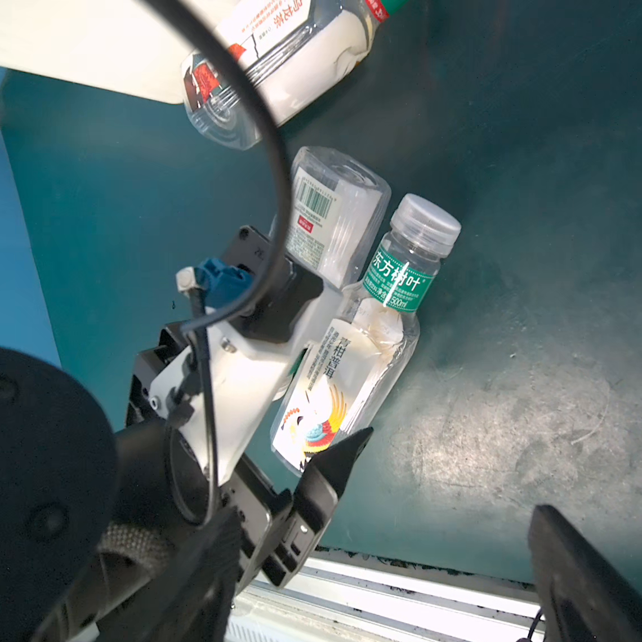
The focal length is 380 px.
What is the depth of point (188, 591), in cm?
7.5
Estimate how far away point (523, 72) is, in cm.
21.8
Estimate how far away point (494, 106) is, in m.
0.229
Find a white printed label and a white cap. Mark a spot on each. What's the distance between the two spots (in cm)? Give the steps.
White printed label: pixel (317, 205), depth ≈ 23.8 cm
White cap: pixel (422, 221), depth ≈ 21.6 cm
Difference across the image ≈ 6.5 cm
Depth difference = 23.8 - 21.6 = 2.2 cm
Straight-line distance = √(difference across the image² + depth difference²) = √(6.5² + 2.2²) = 6.9 cm
